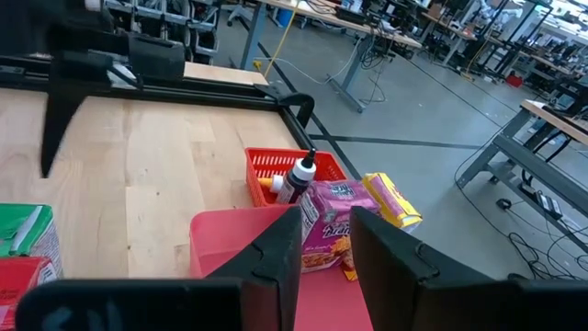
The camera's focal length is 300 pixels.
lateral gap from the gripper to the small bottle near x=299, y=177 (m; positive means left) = 0.007
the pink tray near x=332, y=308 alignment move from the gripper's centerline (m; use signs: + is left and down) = [-0.032, 0.223]
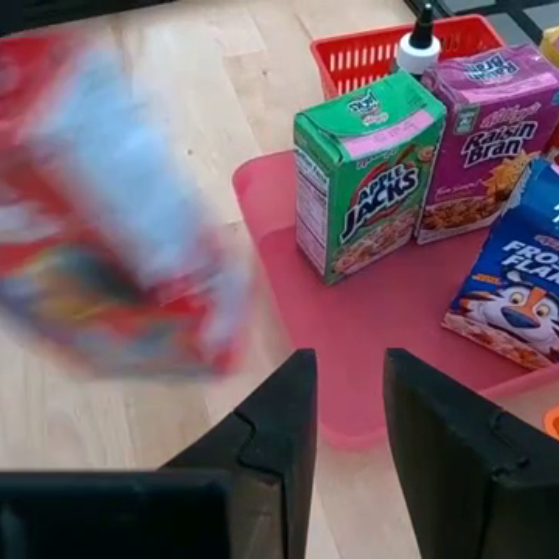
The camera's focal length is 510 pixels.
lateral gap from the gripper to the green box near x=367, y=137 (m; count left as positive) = -0.024
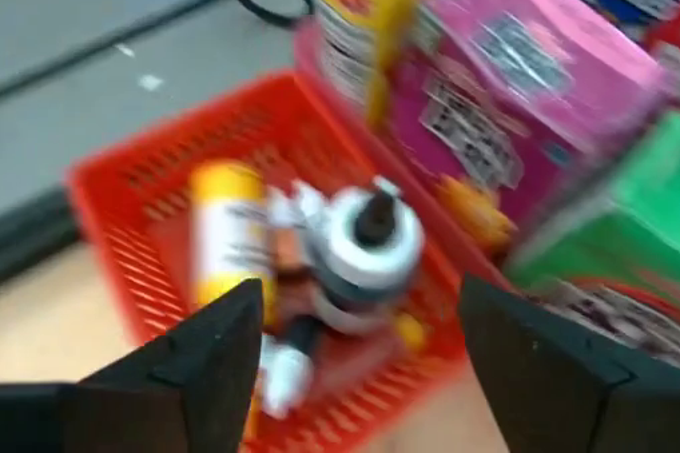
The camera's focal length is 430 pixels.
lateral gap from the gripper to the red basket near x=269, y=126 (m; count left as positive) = 0.036
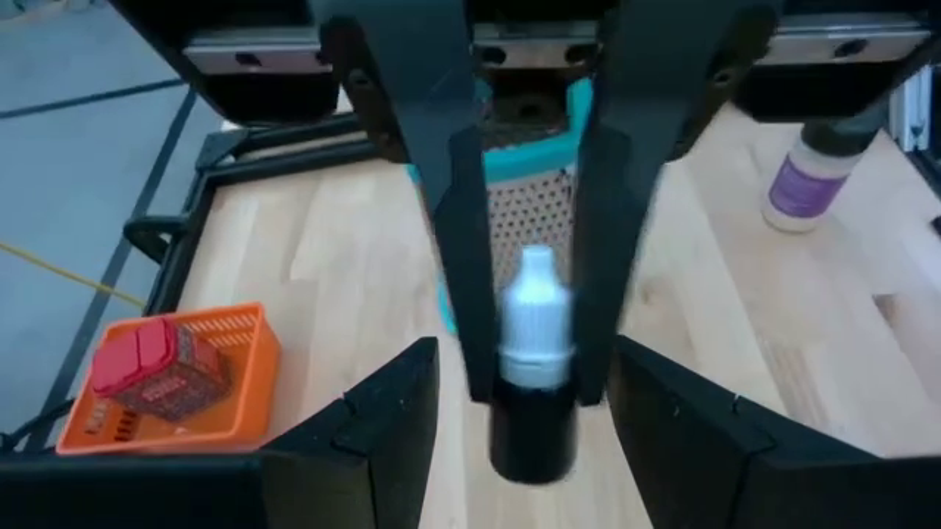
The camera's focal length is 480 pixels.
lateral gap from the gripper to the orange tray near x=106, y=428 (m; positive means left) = 0.316
